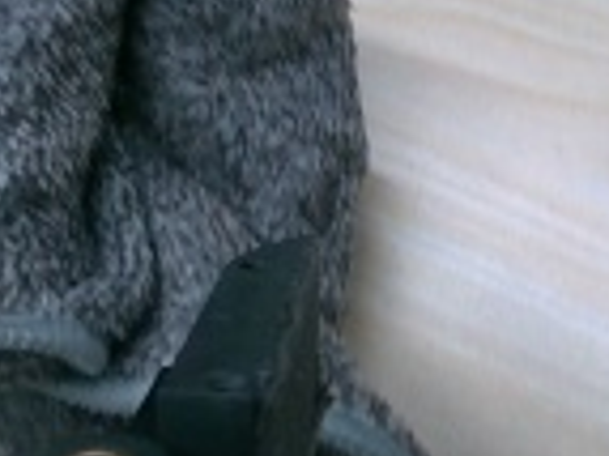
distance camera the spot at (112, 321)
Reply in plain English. The spot at (112, 321) sits 15.4 centimeters from the camera.
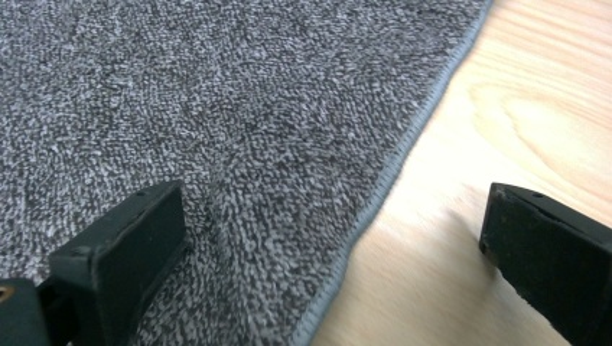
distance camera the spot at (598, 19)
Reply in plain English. The spot at (598, 19) sits 13.5 centimeters from the camera.
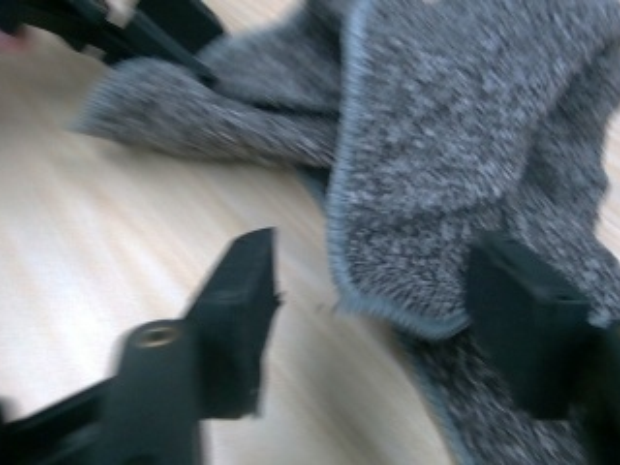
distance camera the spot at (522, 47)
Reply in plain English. The spot at (522, 47) sits 14.0 centimeters from the camera.
